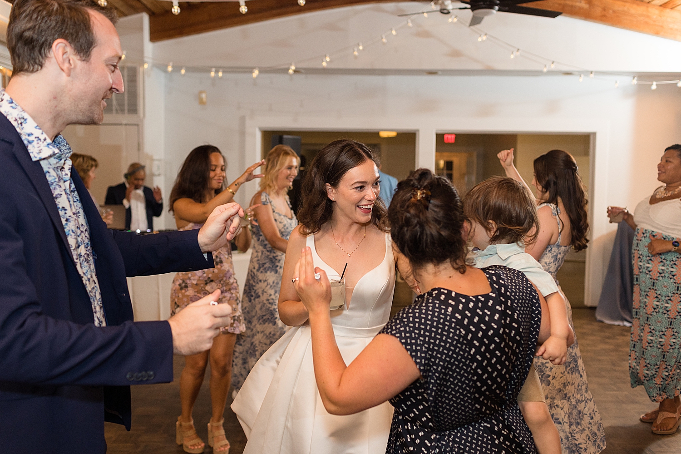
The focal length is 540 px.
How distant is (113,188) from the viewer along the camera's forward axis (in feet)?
19.6

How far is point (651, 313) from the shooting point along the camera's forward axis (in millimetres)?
3395

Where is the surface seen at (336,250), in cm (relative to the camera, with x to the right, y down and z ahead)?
(-1, 9, 205)

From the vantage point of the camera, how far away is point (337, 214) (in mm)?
2109

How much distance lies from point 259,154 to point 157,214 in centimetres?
140

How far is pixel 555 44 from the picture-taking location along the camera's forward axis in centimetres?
609

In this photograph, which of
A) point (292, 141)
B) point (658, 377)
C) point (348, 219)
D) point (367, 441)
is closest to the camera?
point (367, 441)

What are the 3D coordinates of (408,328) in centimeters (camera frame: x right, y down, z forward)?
(14, 21, 114)

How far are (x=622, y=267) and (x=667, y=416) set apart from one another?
3.26 m

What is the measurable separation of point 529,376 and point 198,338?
3.13 ft

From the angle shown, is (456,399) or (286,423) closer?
(456,399)

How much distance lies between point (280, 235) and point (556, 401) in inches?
72.8

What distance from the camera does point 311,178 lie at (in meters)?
2.15

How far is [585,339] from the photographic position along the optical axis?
527 centimetres

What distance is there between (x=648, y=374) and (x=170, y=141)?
5529 mm

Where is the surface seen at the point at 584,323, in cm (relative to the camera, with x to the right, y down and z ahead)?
(271, 107, 597)

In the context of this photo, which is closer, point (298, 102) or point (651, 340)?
point (651, 340)

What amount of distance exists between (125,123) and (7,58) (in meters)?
1.63

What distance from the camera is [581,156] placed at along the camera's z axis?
752 centimetres

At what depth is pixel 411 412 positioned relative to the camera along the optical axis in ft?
3.97

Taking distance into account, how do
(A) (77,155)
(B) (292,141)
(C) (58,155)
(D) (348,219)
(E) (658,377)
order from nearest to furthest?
(C) (58,155), (D) (348,219), (E) (658,377), (A) (77,155), (B) (292,141)

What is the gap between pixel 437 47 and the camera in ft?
20.0

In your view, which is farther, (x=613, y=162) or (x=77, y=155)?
(x=613, y=162)
